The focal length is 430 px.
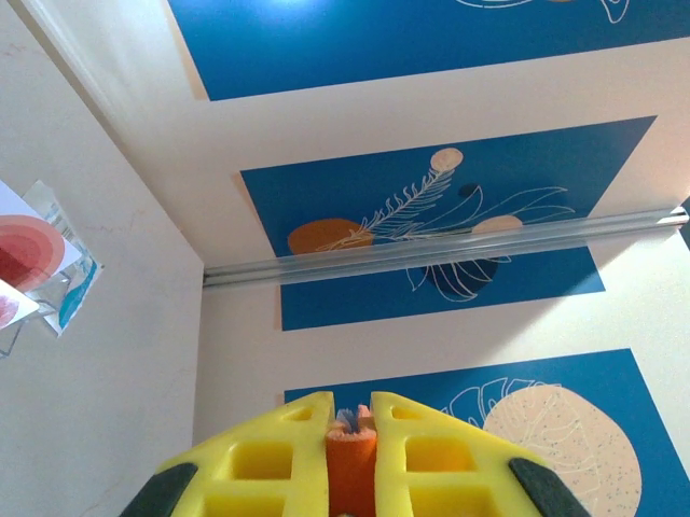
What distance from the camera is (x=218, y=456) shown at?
0.065 m

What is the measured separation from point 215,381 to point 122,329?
0.306 meters

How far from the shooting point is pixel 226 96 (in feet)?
1.663

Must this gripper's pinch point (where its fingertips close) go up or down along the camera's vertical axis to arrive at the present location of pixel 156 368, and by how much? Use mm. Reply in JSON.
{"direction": "down", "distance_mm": 110}

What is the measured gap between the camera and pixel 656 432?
26.82 inches

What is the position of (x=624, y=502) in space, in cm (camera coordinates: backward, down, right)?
(-63.7, 37.2, 42.4)

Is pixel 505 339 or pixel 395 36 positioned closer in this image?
pixel 395 36

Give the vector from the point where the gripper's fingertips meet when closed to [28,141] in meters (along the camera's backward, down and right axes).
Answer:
(-0.277, -0.138, -0.282)

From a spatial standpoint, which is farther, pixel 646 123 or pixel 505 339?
pixel 505 339

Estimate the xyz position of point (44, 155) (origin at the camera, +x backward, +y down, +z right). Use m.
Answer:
(-0.389, -0.095, -0.279)

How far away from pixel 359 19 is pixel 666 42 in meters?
0.383

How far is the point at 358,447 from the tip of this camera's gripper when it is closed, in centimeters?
2.8

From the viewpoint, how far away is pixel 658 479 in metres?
0.649

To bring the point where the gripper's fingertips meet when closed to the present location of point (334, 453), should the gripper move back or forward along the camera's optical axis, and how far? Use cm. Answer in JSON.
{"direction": "back", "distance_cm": 2.7}

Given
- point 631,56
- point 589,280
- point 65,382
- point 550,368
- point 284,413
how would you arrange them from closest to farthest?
1. point 284,413
2. point 65,382
3. point 631,56
4. point 550,368
5. point 589,280

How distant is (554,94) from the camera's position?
0.562 metres

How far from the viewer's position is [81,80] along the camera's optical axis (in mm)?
462

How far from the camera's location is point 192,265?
2.370ft

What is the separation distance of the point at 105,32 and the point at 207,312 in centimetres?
51.8

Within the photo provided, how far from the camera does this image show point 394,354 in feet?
2.522

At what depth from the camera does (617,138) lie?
647mm

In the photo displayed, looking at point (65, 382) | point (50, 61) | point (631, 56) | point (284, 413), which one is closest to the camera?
point (284, 413)

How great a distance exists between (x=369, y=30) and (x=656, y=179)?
61.7 cm

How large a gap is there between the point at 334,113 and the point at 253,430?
522 millimetres

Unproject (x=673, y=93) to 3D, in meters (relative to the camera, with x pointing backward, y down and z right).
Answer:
(-0.583, -0.229, 0.455)

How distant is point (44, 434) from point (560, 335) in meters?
0.765

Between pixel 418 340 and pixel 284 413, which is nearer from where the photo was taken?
pixel 284 413
